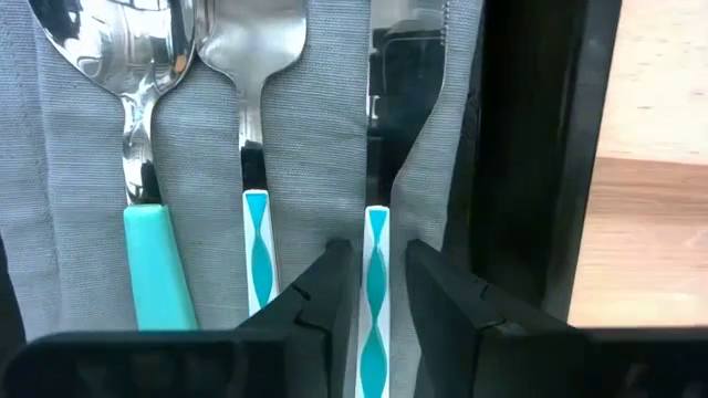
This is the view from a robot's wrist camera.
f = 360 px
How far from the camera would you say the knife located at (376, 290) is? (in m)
Around 0.105 m
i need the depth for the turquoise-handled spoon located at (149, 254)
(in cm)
Around 10.1 cm
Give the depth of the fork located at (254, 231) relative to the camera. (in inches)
Around 3.9 in
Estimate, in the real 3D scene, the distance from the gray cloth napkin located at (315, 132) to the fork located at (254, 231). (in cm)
Around 3.2 cm
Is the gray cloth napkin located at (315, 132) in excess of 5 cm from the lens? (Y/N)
Y
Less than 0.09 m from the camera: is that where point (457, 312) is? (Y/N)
Y
